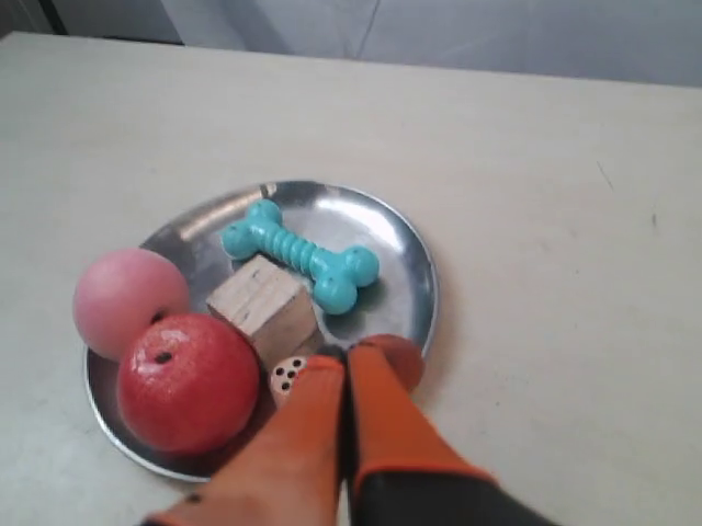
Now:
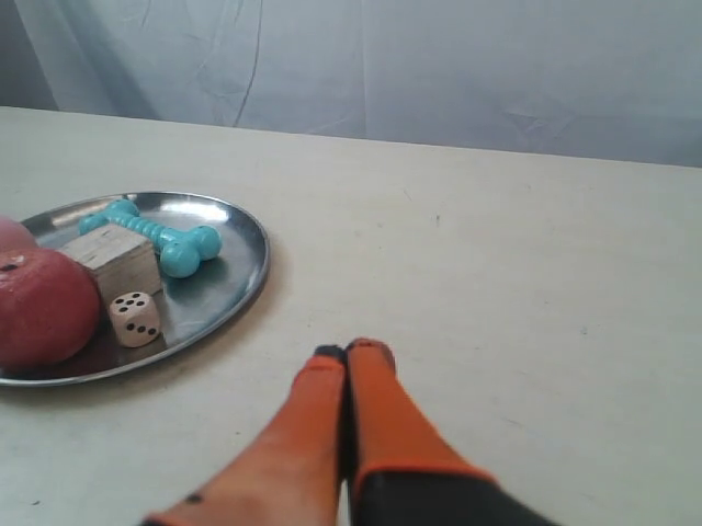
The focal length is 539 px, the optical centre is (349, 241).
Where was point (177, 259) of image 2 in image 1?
[332, 295]
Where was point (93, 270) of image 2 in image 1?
[250, 335]
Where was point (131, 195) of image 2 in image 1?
[270, 187]
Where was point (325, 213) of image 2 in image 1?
[496, 207]
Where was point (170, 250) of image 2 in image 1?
[324, 284]
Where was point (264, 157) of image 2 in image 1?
[410, 110]
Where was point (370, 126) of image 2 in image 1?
[535, 41]
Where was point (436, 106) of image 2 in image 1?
[632, 15]
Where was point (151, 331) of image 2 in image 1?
hidden
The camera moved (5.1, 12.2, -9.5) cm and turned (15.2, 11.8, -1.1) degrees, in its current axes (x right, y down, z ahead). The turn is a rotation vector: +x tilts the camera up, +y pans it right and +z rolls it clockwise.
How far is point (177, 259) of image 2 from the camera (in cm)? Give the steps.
In image 1: (332, 295)
Lens distortion: small
Corrected for the turn = (332, 295) rotated by (-15.2, -11.8, 1.1) degrees = (210, 450)
Parallax in y = 450 − 259 = 191 px
Pixels from centre = 450 − 241 = 209 px
Depth = (focal length × move down − pixels from centre × move ahead) ÷ parallax = (539 × 12.2 − 209 × (-9.5)) ÷ 191 = (6575.8 − (-1985.5)) ÷ 191 = 8561.3 ÷ 191 = 44.8 cm
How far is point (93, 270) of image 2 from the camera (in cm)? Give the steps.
In image 1: (250, 335)
Lens distortion: small
Corrected for the turn = (250, 335) rotated by (-15.2, -11.8, 1.1) degrees = (109, 503)
Parallax in y = 503 − 270 = 233 px
Pixels from centre = 503 − 241 = 262 px
Depth = (focal length × move down − pixels from centre × move ahead) ÷ parallax = (539 × 12.2 − 262 × (-9.5)) ÷ 233 = (6575.8 − (-2489)) ÷ 233 = 9064.8 ÷ 233 = 38.9 cm
